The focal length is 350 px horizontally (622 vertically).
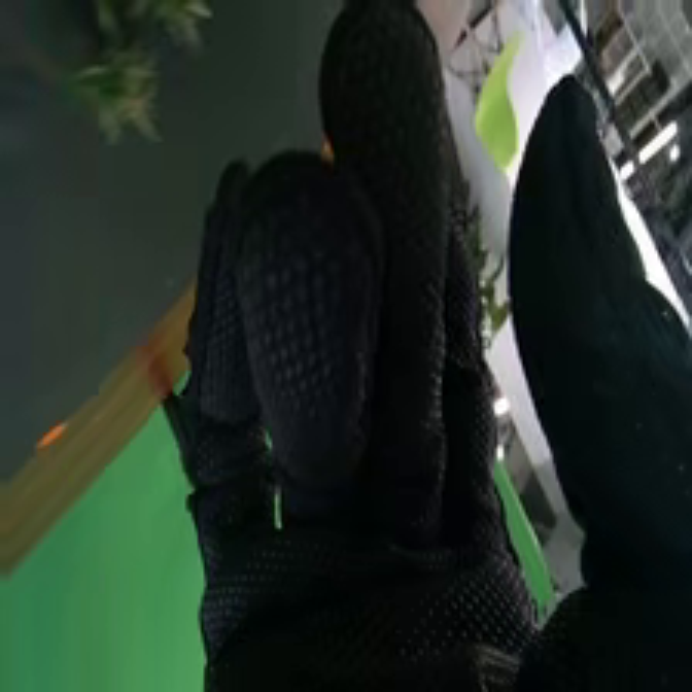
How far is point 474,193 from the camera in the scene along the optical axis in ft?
9.401

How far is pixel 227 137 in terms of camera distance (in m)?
0.250

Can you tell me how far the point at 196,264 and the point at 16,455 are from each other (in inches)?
6.17

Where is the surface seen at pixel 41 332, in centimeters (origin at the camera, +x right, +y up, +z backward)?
(-19.7, 0.4, -22.2)

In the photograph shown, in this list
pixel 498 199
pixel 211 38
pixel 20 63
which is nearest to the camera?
pixel 20 63

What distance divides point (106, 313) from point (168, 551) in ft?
3.471

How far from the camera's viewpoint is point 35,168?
0.167 meters

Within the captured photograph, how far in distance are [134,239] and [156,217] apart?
16 mm

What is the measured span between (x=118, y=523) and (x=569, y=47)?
114.38 inches

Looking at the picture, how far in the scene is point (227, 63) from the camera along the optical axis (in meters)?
0.215

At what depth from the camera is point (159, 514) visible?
1153 millimetres

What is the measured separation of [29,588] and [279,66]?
4.394 feet

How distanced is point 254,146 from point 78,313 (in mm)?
141

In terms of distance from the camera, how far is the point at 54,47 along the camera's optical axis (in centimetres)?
14.6

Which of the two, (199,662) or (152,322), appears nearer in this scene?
(152,322)

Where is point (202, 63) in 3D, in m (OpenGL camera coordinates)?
(-0.086, 0.092, -0.202)

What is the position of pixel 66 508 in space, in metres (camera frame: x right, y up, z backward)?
(-0.316, -0.103, -0.386)

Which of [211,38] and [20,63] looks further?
[211,38]

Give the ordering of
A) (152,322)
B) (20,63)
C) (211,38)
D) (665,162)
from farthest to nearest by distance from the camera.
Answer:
(665,162), (152,322), (211,38), (20,63)

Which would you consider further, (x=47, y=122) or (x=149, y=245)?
(x=149, y=245)

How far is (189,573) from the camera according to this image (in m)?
1.151

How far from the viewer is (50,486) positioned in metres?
0.334

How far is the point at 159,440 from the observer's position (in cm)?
118.2
